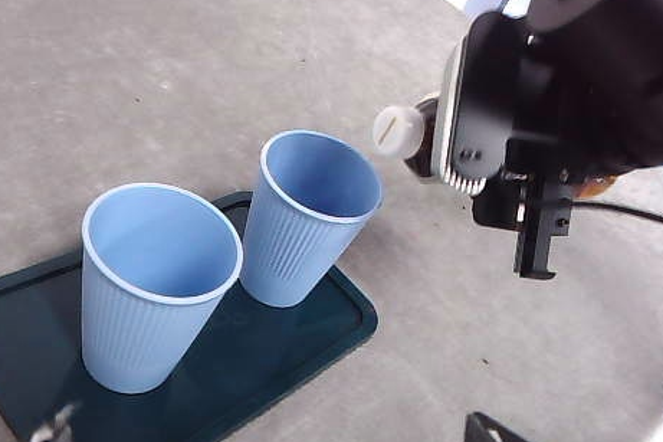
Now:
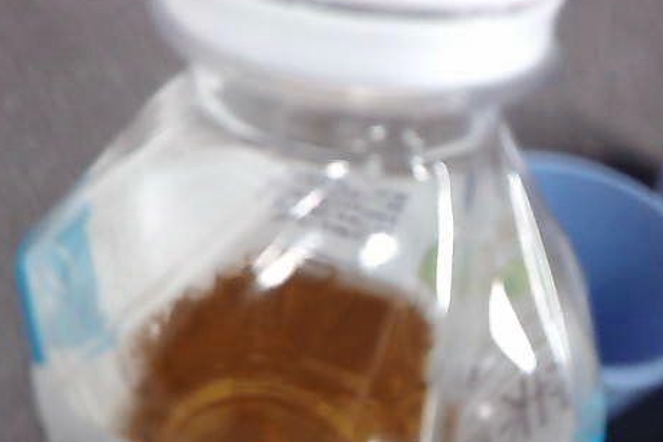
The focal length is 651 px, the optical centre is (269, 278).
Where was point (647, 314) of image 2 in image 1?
[213, 277]
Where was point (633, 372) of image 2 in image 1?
[185, 299]
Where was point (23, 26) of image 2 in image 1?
out of view
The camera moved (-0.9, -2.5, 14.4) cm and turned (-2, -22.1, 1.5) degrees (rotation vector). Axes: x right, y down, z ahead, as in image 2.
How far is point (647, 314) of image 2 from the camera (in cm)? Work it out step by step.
In image 1: (213, 277)
Lens distortion: small
With the camera's turn undone = (213, 277) rotated by (2, 22.1, -1.5) degrees = (470, 252)
Disparity in x = 470 - 647 = -177 px
Pixels from centre = 470 - 269 = 201 px
Depth = (focal length · move right - pixels from centre · move ahead) / disparity = (651 · (-0.9) - 201 · 14.4) / (-177) = (-585.9 - 2894.4) / (-177) = -3480.3 / (-177) = 19.7 cm
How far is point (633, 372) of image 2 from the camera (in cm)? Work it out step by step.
In image 1: (185, 299)
Lens distortion: small
With the camera's turn undone = (185, 299) rotated by (2, 22.1, -1.5) degrees = (441, 275)
Disparity in x = 441 - 633 = -192 px
Pixels from centre = 441 - 269 = 172 px
Depth = (focal length · move right - pixels from centre · move ahead) / disparity = (651 · (-0.9) - 172 · 14.4) / (-192) = (-585.9 - 2476.8) / (-192) = -3062.7 / (-192) = 16.0 cm
